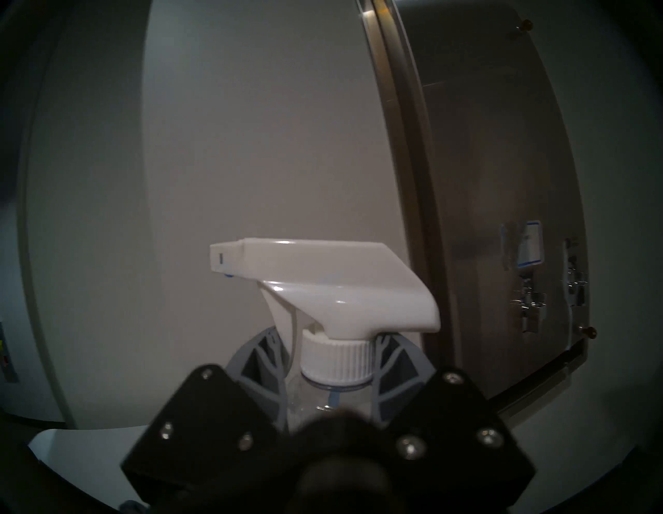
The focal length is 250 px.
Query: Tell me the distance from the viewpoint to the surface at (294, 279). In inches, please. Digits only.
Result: 4.0
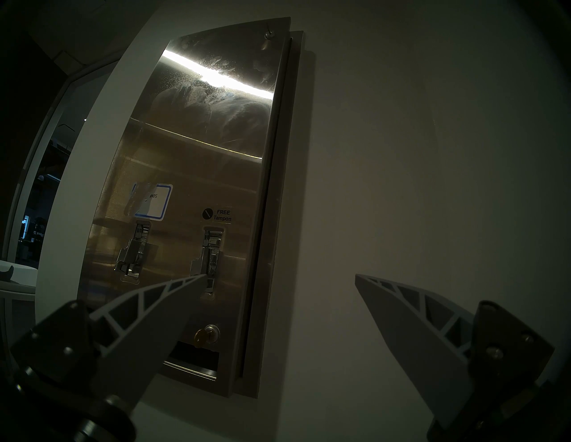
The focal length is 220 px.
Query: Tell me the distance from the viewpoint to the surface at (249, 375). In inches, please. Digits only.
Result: 10.7
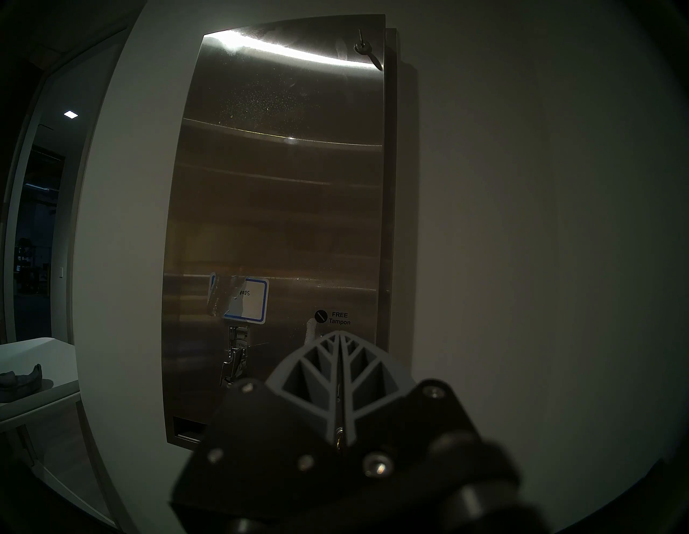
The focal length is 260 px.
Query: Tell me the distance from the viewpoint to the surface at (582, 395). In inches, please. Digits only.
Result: 13.1
